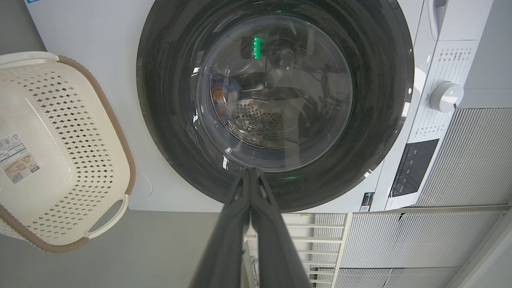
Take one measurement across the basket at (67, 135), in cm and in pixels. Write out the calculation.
True size ≈ 30.6 cm
Edges: (67, 58), (67, 251)
Apparent size = 251 − 58 = 193 px
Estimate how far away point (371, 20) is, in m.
0.270
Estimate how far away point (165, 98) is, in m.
0.343
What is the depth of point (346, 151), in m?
0.362
